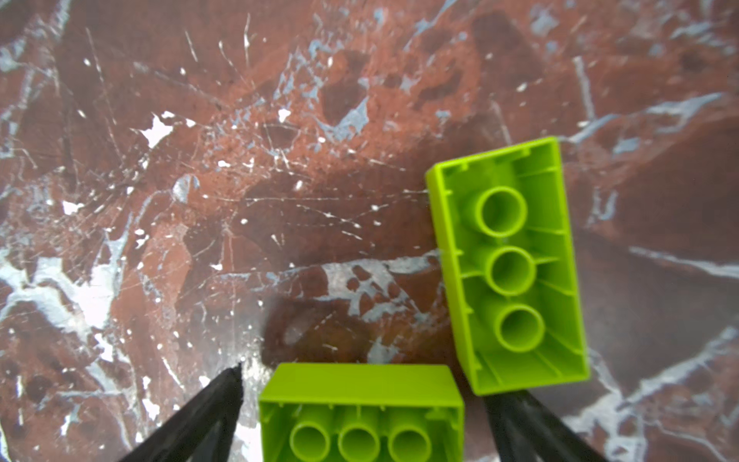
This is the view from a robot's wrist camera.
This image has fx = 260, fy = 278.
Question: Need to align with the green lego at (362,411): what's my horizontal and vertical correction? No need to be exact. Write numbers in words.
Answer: Right by two millimetres and down by one millimetre

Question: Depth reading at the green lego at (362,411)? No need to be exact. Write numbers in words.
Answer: Eighty-six millimetres

